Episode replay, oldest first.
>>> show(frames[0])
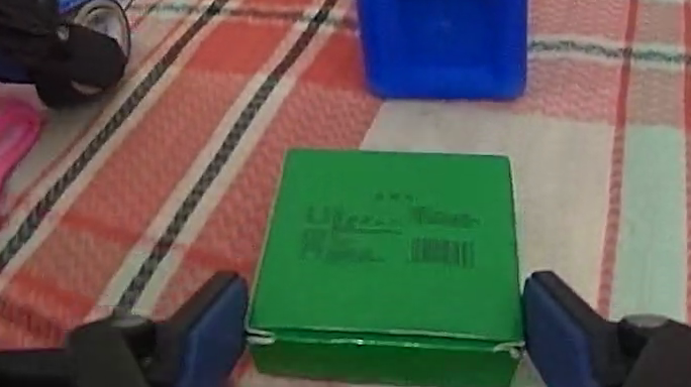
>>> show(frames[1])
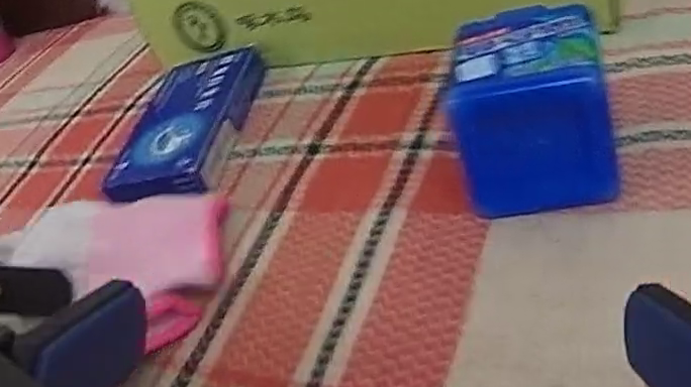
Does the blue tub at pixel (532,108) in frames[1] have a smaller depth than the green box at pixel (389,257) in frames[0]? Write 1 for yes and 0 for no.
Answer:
0
